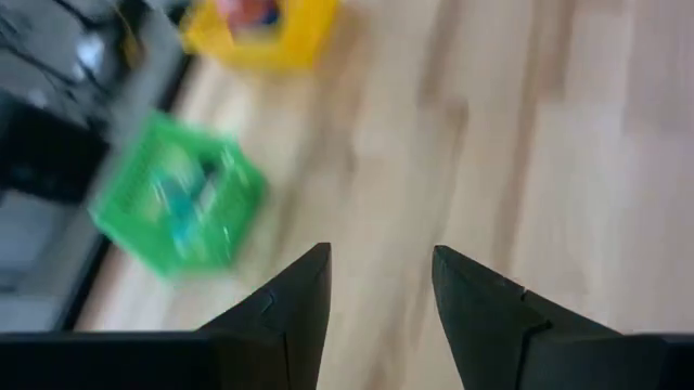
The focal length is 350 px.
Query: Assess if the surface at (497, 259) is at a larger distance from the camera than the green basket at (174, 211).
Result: No
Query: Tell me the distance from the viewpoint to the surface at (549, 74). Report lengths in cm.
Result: 22 cm
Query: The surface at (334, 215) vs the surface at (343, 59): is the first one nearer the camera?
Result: Yes
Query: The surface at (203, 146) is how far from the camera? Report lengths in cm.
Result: 30 cm
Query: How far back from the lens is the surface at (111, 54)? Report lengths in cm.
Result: 222 cm
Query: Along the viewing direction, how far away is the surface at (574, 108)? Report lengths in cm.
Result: 21 cm
